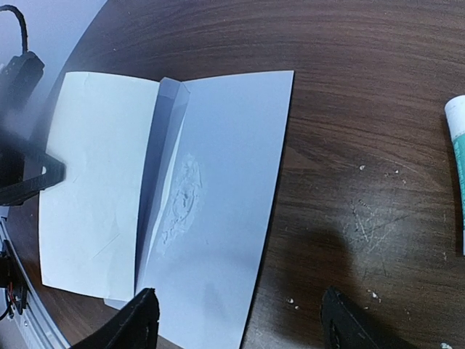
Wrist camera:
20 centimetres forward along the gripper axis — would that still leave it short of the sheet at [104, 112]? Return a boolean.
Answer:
False
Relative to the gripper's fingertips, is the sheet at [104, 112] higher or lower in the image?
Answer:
Higher
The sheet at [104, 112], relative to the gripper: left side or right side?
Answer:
left
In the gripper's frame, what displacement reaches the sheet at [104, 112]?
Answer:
Left 10.7 centimetres, up 6.2 centimetres, forward 11.5 centimetres
